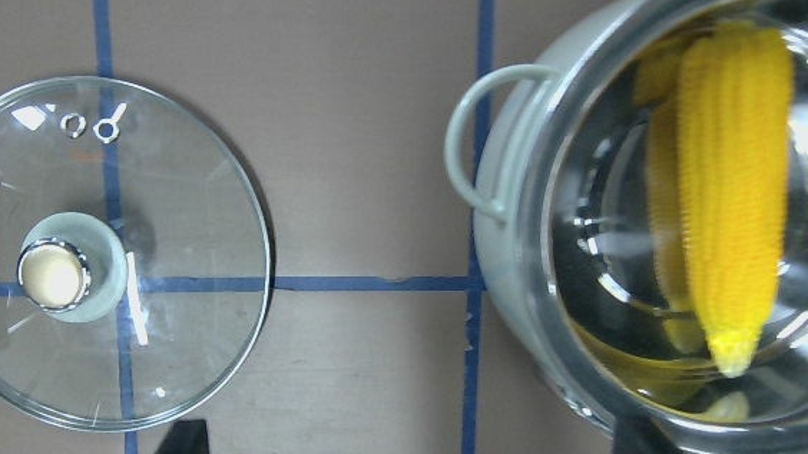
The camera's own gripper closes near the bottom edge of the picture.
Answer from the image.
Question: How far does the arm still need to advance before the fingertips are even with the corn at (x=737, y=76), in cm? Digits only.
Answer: 19.4

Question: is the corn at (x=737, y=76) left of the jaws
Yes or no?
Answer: No

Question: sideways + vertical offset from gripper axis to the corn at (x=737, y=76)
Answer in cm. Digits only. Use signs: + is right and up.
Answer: (16.7, 9.7)

